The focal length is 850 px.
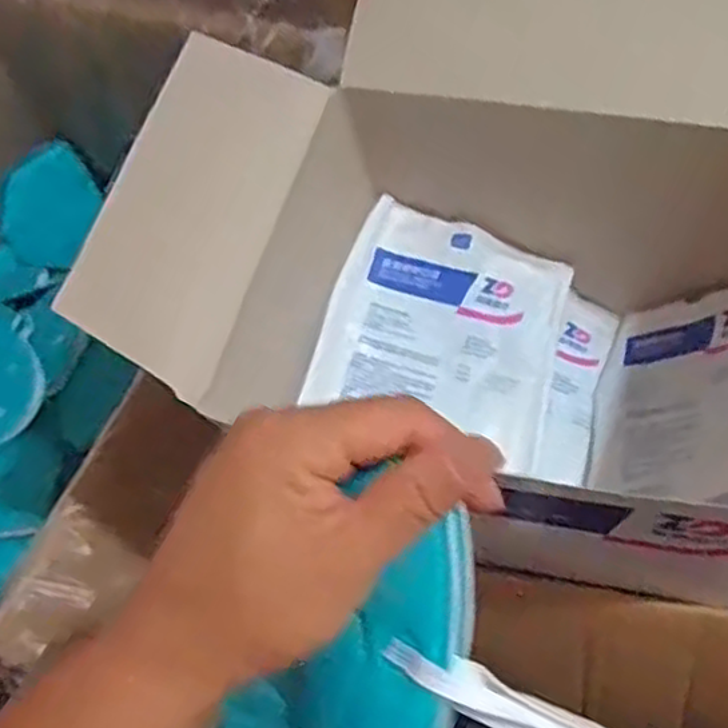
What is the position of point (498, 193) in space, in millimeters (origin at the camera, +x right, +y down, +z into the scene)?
(80, -94, 501)

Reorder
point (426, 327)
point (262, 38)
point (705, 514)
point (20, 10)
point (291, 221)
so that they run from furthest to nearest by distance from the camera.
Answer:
point (20, 10), point (262, 38), point (426, 327), point (291, 221), point (705, 514)

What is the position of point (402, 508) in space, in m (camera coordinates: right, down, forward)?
(0.011, 0.041, 0.236)

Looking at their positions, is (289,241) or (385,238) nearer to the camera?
(289,241)

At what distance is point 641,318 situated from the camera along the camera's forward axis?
1.797 ft

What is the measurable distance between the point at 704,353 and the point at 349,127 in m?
0.239

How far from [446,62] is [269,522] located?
0.341 meters

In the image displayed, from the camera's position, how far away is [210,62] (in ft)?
1.532

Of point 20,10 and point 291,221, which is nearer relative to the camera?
point 291,221

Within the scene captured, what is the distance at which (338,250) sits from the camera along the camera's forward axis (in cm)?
51.3

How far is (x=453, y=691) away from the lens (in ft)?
0.776

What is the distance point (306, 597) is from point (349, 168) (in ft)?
1.051

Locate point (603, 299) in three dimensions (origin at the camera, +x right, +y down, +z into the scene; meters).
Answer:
(0.161, -0.042, 0.562)

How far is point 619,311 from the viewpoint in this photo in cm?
56.0

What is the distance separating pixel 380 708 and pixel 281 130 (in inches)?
12.08

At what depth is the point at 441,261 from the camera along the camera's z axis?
0.528 metres

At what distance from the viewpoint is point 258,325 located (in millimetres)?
441

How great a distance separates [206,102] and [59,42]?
0.608m

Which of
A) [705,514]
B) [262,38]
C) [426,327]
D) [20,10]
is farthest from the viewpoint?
[20,10]

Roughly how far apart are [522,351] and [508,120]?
0.127 metres

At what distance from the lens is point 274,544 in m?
0.231

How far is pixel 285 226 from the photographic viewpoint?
0.455 metres

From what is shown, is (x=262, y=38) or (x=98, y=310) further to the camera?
(x=262, y=38)
